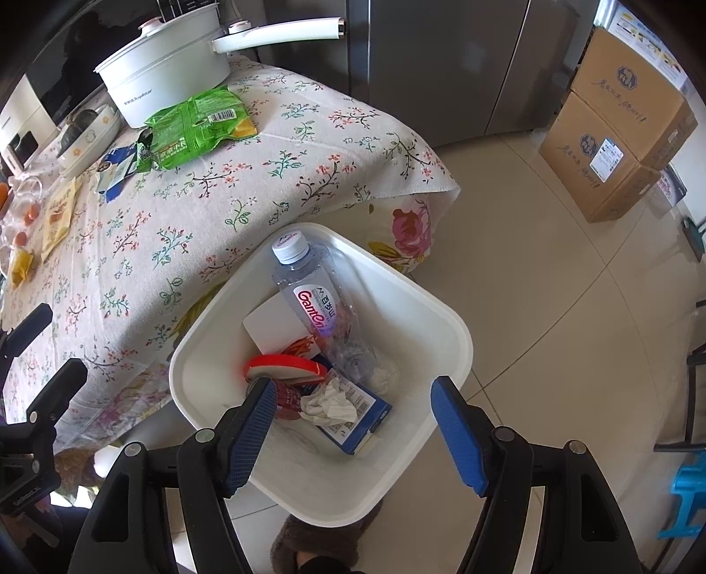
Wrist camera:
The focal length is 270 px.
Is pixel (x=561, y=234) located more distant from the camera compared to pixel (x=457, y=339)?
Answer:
yep
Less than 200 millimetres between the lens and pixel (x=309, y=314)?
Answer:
nope
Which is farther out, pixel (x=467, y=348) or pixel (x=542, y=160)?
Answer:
pixel (x=542, y=160)
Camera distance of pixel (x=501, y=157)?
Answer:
roughly 649 millimetres
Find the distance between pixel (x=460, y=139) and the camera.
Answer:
roughly 594 millimetres
